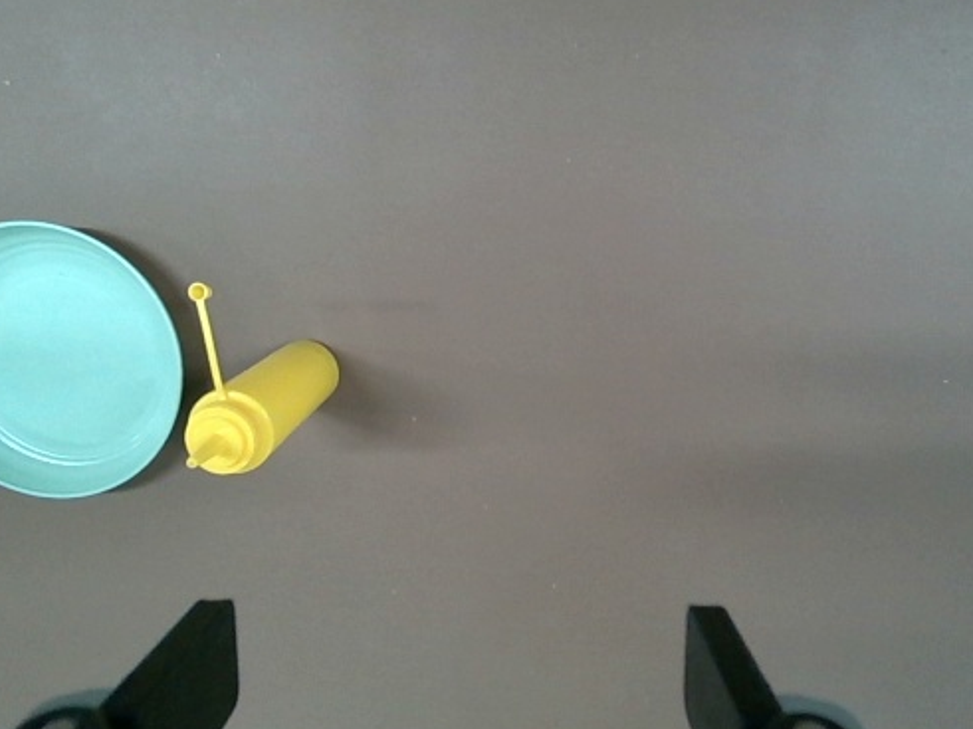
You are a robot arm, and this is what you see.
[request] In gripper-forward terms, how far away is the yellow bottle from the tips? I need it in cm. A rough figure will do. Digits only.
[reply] 25
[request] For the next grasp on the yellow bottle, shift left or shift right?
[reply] left
